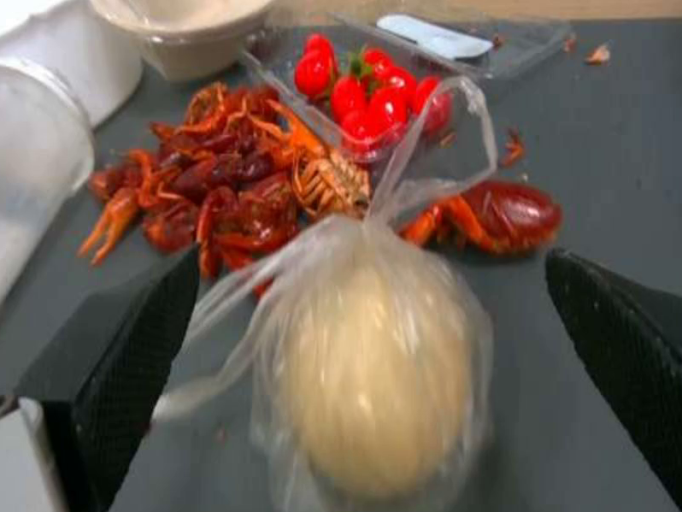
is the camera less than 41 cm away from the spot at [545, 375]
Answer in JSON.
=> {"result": true}
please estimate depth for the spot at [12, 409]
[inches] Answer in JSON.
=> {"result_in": 2.6}
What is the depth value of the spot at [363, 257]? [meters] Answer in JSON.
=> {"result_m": 0.162}
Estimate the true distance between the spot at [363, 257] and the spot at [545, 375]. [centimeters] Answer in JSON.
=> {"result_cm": 9.5}
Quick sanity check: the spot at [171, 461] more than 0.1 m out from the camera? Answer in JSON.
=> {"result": true}
